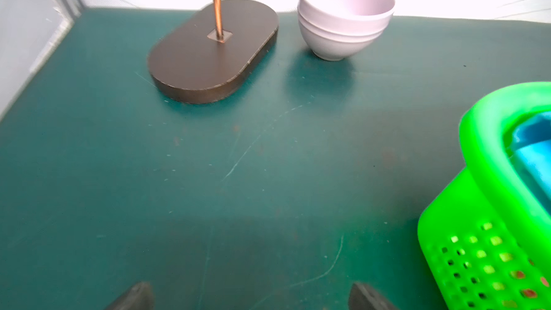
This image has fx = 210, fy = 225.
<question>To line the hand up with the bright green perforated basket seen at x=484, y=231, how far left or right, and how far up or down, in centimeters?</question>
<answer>right: 12.3 / up: 1.5</answer>
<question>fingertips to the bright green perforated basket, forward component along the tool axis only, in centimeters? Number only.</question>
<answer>2.4</answer>
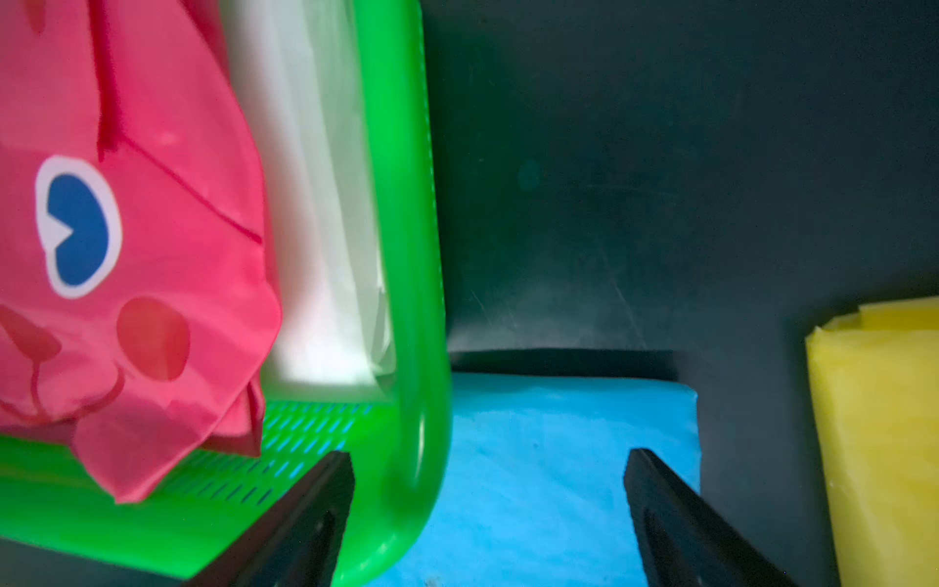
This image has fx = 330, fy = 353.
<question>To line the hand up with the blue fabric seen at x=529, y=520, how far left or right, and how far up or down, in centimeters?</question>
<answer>right: 2.3 / down: 8.2</answer>
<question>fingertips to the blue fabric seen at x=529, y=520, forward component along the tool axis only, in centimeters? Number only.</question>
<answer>3.7</answer>
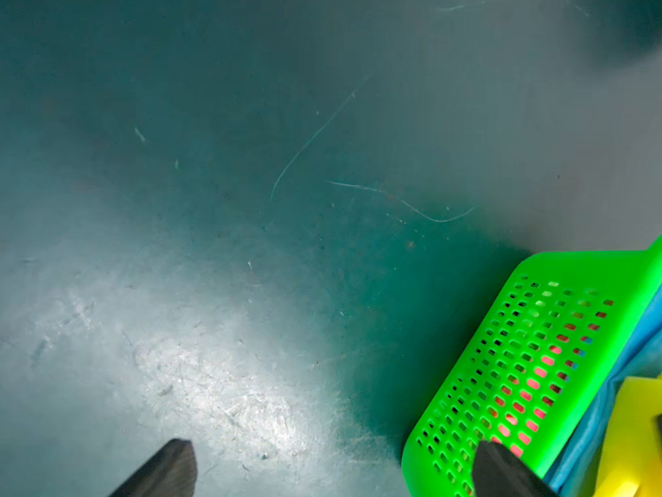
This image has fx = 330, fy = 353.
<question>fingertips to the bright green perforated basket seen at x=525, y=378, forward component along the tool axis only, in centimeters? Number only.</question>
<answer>7.6</answer>
